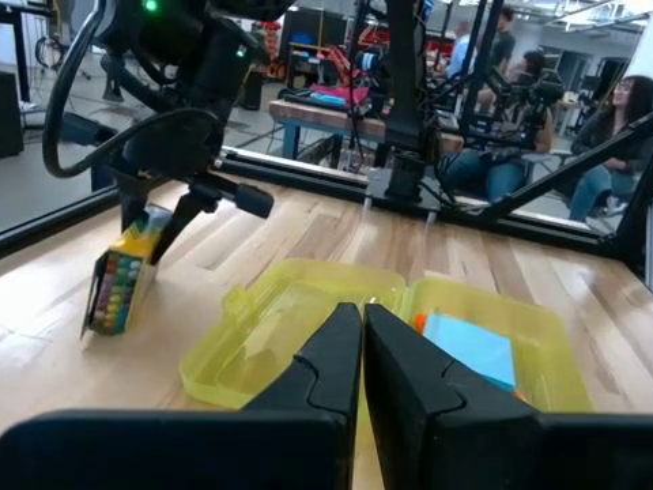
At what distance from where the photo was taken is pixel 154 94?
0.321 m

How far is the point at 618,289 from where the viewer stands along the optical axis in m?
0.585

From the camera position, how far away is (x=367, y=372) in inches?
3.51

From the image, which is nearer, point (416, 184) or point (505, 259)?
point (505, 259)

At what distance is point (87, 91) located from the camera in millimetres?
4020

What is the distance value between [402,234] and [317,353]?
57.0 cm

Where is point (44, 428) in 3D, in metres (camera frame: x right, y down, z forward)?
(-0.022, 0.014, 0.034)

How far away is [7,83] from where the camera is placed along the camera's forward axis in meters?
2.600

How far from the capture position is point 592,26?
3524mm

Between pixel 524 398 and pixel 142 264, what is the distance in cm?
32.3

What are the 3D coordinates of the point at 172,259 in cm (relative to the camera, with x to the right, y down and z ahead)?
(-16.4, 1.5, 46.9)

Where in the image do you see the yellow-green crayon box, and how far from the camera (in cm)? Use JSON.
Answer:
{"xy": [124, 278], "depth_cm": 33.3}

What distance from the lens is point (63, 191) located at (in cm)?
244.1

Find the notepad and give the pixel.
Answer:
(474, 346)

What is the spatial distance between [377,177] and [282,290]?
0.405 meters

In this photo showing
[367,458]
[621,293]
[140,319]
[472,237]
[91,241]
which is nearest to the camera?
[367,458]

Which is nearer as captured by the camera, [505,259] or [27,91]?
[505,259]

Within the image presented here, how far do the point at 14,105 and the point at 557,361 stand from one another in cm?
326.4

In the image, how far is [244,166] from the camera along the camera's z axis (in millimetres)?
772
